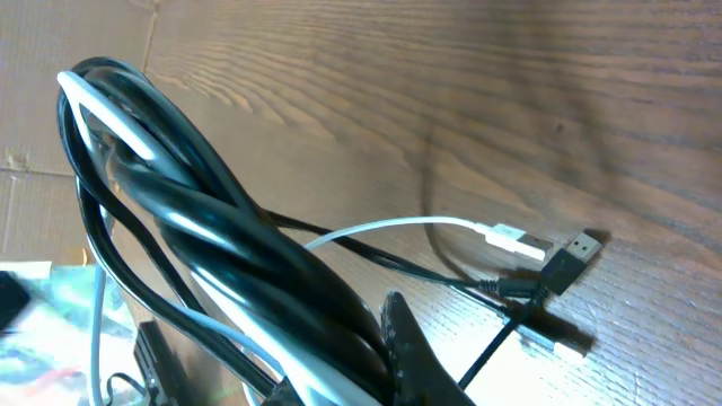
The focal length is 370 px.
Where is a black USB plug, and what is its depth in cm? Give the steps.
Location: (565, 266)
Edges: (546, 288), (592, 236)
Size in pixels = sqrt((592 - 546)^2 + (288 - 236)^2) = 69 px
True size: about 3.6 cm
Depth = focal length * true size / size in pixels = 370 * 3.6 / 69 = 19.3 cm
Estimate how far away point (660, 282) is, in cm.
16.5
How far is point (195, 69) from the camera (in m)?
0.579
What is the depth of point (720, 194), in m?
0.154
